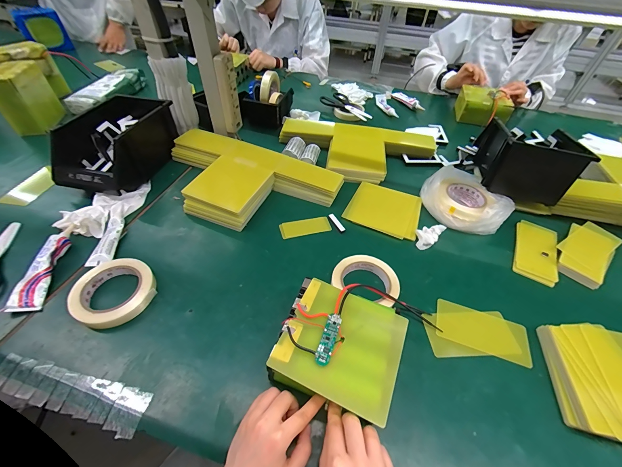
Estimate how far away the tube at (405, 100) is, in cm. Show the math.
Opposite edges: (392, 92), (424, 110)
Real size parallel to the image plane ≈ 13.1 cm
Size in pixels = √((424 - 392)² + (110 - 92)²) = 37 px
Focal length ≈ 270 px
Distance = focal length · real size / size in pixels = 270 · 13.1 / 37 = 95.6 cm
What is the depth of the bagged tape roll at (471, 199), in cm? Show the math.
Opposite edges: (425, 179), (499, 227)
Real size parallel to the image plane ≈ 19.6 cm
Size in pixels = √((499 - 425)² + (227 - 179)²) = 88 px
Distance = focal length · real size / size in pixels = 270 · 19.6 / 88 = 60.1 cm
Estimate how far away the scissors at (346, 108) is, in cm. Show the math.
Opposite edges: (324, 96), (364, 122)
Real size parallel to the image plane ≈ 16.2 cm
Size in pixels = √((364 - 324)² + (122 - 96)²) = 48 px
Distance = focal length · real size / size in pixels = 270 · 16.2 / 48 = 91.1 cm
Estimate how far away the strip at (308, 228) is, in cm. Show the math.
Opposite edges: (280, 232), (329, 223)
Real size parallel to the image plane ≈ 10.5 cm
Size in pixels = √((329 - 280)² + (232 - 223)²) = 50 px
Distance = focal length · real size / size in pixels = 270 · 10.5 / 50 = 56.7 cm
